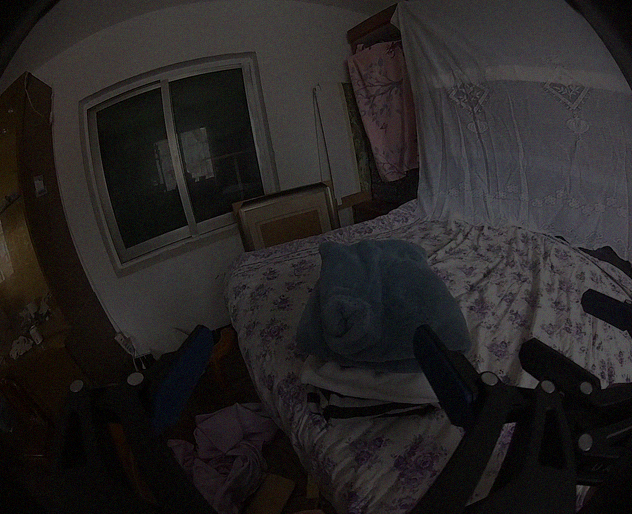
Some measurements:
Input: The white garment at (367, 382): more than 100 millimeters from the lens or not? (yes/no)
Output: Yes.
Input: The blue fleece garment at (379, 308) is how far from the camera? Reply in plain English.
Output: Roughly 238 millimeters.
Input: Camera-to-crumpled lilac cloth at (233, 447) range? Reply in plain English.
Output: Depth: 458 millimeters.
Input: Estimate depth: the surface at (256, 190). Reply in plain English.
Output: It's about 1491 millimeters away.
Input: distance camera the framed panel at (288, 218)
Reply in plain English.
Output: Around 1483 millimeters.
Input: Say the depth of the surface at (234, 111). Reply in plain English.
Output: 1250 millimeters from the camera.
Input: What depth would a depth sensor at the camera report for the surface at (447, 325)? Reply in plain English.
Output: Roughly 205 millimeters from the viewpoint.
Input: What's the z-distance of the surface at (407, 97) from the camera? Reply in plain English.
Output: Close to 1044 millimeters.
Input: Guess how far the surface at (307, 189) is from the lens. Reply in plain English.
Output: 1480 millimeters or so.
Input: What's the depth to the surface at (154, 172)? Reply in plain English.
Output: About 1149 millimeters.
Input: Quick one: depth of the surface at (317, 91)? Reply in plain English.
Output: It's roughly 1290 millimeters from the lens.
